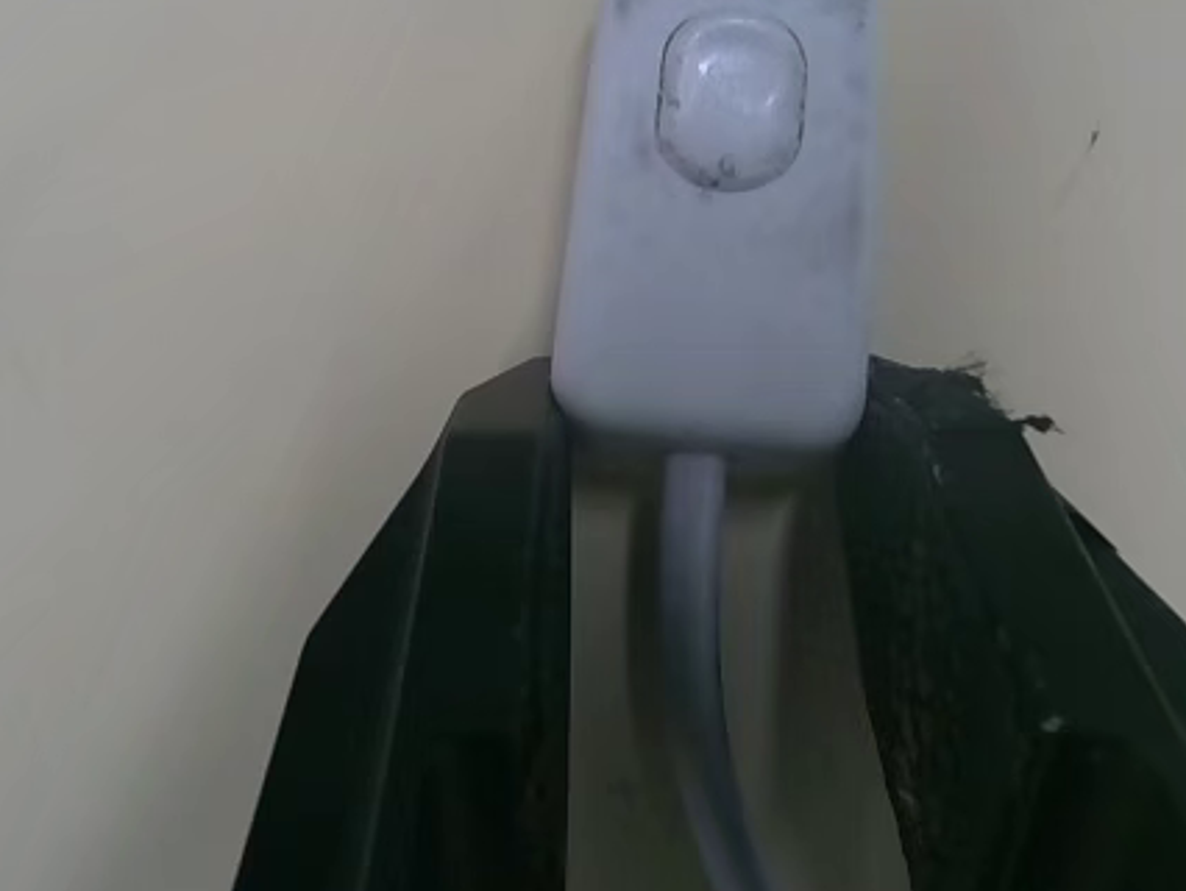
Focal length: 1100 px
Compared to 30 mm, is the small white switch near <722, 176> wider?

no

